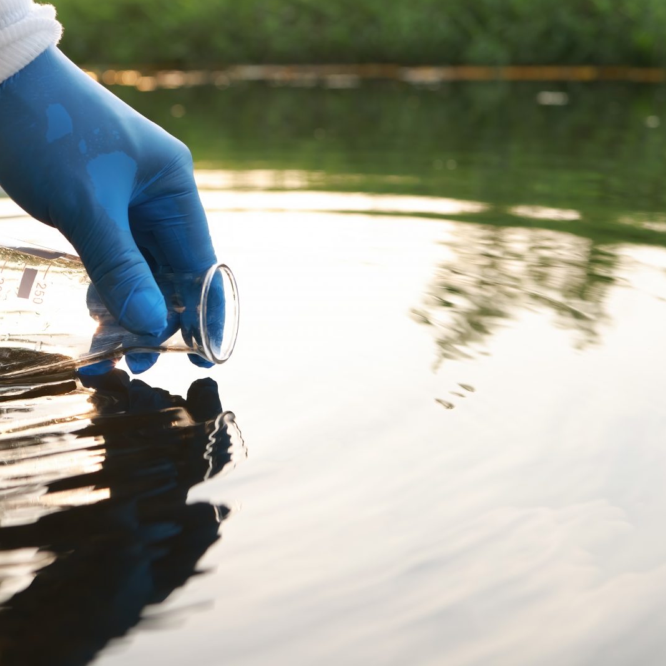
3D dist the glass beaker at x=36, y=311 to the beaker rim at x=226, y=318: 8.5 cm
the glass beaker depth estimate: 74.8 cm
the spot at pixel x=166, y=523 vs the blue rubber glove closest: the spot at pixel x=166, y=523
